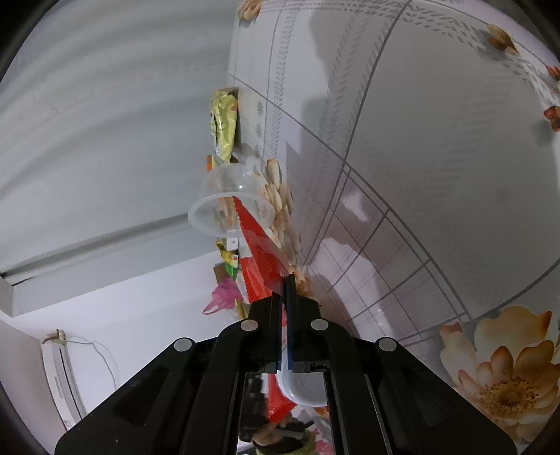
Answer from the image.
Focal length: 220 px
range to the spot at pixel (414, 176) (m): 0.061
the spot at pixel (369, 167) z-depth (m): 0.078
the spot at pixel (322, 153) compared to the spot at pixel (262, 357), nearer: spot at pixel (262, 357)
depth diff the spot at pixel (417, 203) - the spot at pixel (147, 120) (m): -0.593
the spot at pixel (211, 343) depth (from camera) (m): 0.072
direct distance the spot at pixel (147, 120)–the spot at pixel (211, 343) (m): 0.919
